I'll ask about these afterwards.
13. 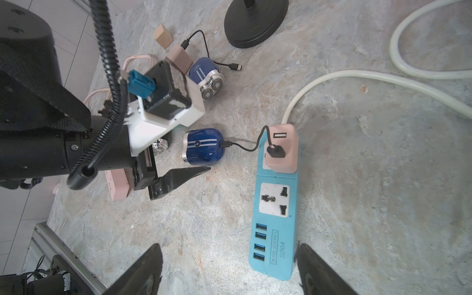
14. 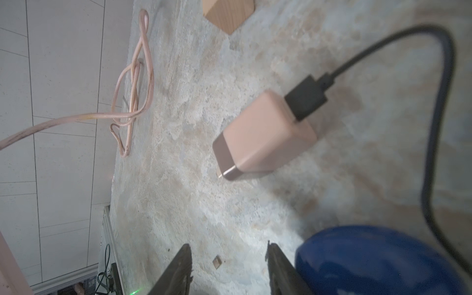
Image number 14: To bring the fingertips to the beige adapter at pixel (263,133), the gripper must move 1.5 centimeters right, 6.3 centimeters up and 0.9 centimeters forward.
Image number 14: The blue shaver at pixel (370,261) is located 6.4 centimeters from the end effector's fingertips.
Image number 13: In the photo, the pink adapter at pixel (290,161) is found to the right of the gripper.
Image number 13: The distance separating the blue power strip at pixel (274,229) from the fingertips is 11.4 centimeters.
